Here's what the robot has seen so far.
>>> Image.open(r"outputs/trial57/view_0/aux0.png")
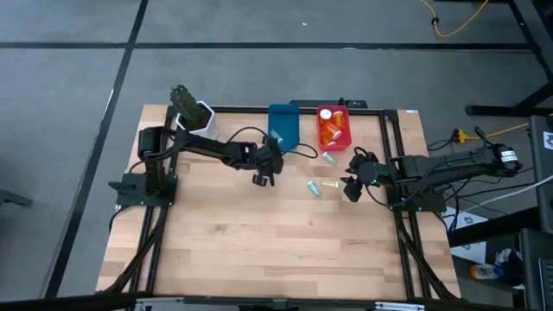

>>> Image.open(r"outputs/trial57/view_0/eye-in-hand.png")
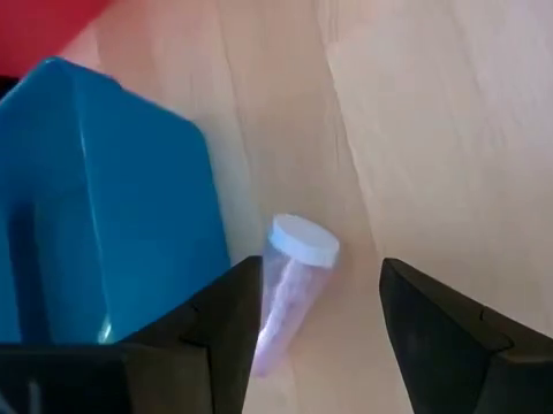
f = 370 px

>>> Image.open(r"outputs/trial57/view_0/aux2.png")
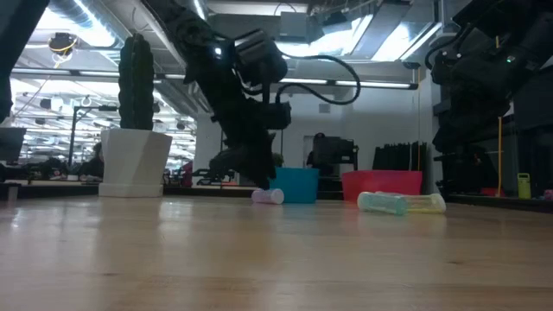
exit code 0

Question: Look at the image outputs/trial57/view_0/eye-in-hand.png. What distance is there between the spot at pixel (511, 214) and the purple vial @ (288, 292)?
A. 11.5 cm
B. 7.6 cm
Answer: B

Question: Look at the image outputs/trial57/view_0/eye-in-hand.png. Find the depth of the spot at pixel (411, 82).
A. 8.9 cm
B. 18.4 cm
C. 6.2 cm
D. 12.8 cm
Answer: D

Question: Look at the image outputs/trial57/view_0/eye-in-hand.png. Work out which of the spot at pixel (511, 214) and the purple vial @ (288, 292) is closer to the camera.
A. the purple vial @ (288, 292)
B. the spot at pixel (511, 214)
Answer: B

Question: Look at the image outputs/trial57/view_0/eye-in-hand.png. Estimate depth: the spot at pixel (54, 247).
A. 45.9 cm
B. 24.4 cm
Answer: B

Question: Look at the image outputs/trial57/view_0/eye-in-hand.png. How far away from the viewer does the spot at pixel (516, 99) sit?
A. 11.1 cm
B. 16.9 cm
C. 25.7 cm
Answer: A

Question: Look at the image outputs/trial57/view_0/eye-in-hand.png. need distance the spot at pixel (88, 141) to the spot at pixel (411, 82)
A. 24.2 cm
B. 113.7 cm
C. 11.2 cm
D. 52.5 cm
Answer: C

